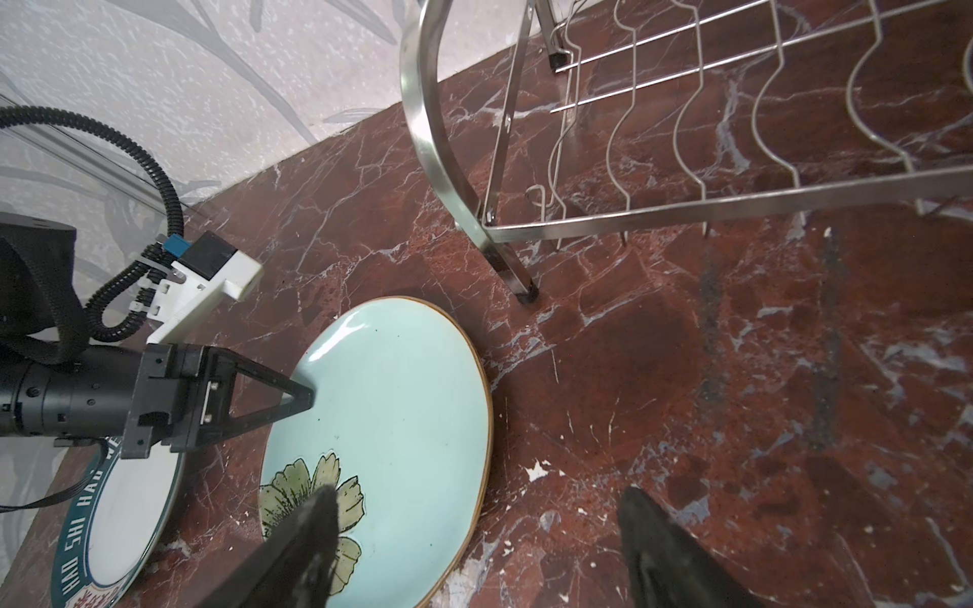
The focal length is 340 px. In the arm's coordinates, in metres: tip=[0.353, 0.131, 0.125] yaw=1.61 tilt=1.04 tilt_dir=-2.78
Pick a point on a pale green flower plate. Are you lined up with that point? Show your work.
Pale green flower plate: pixel (393, 435)
Going straight down, the gripper lands at: (570, 502)
Offset right in the picture ~ -0.121 m
Offset up in the picture ~ 0.041 m
Picture right, in the arm's axes = (cos(yaw), sin(yaw)) = (cos(1.61), sin(1.61)) = (-0.039, 0.999)
Picture up, in the arm's axes = (-sin(yaw), cos(yaw)) = (-0.999, -0.039)
Move = offset right * picture right + offset up * picture up = -0.121 * (-0.039, 0.999) + 0.041 * (-0.999, -0.039) = (-0.036, -0.122) m
Target = tip + move = (0.353, 0.131) + (-0.036, -0.122) = (0.317, 0.009) m
Length of the move = sqrt((-0.036)**2 + (-0.122)**2) = 0.127 m
Lined up (within 0.02 m)? 0.127 >= 0.02, so no
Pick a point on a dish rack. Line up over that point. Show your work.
Dish rack: pixel (535, 231)
Going straight down, the gripper lands at: (570, 502)
Offset right in the picture ~ 0.018 m, ignoring height (the point only appears left of the landing spot because of the viewpoint)
Offset up in the picture ~ 0.106 m
Picture right, in the arm's axes = (cos(yaw), sin(yaw)) = (cos(1.61), sin(1.61)) = (-0.039, 0.999)
Picture up, in the arm's axes = (-sin(yaw), cos(yaw)) = (-0.999, -0.039)
Move = offset right * picture right + offset up * picture up = 0.018 * (-0.039, 0.999) + 0.106 * (-0.999, -0.039) = (-0.107, 0.014) m
Target = tip + move = (0.353, 0.131) + (-0.107, 0.014) = (0.246, 0.145) m
Length of the move = sqrt((-0.107)**2 + 0.014**2) = 0.108 m
Lined up already (within 0.02 m)? 0.108 >= 0.02, so no
